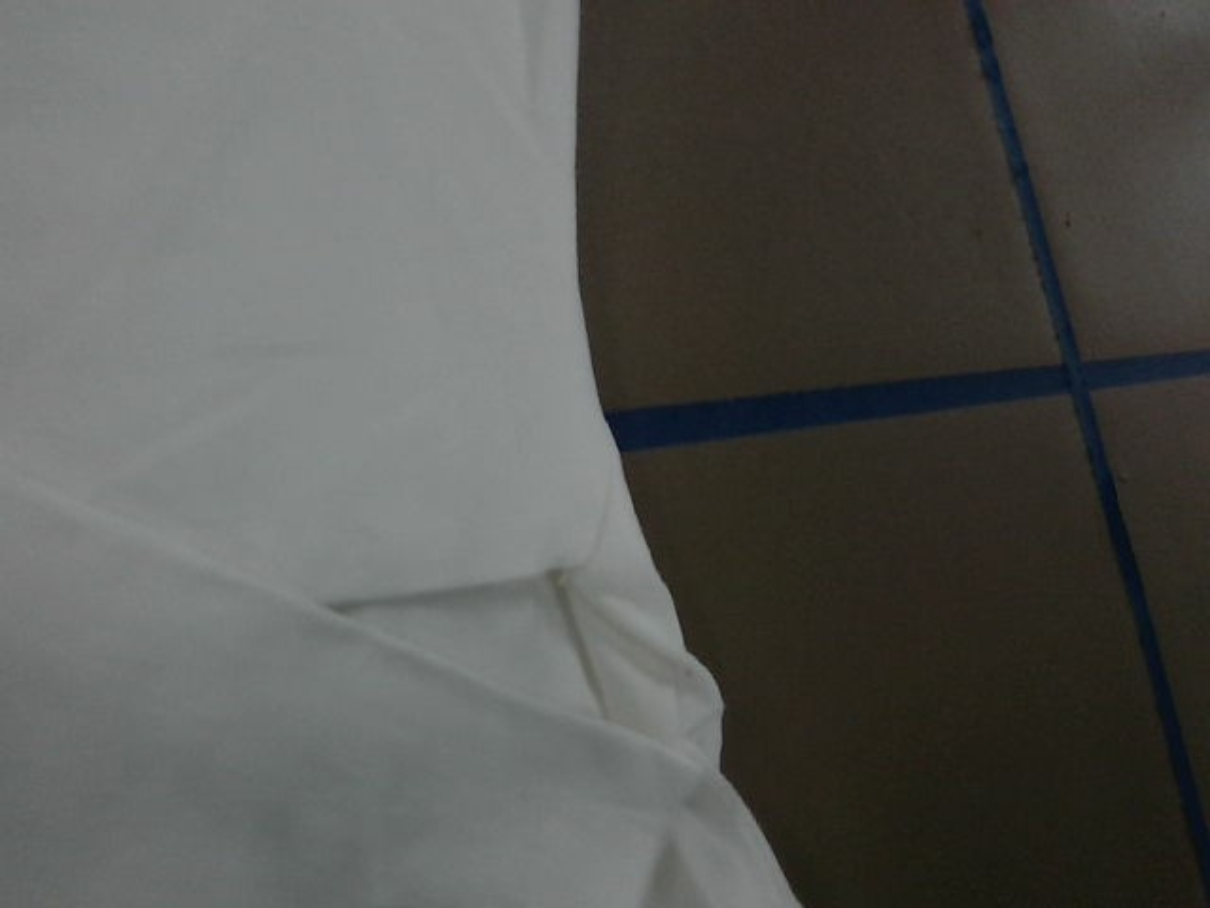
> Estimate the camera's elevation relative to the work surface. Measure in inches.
6
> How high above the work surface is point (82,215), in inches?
0
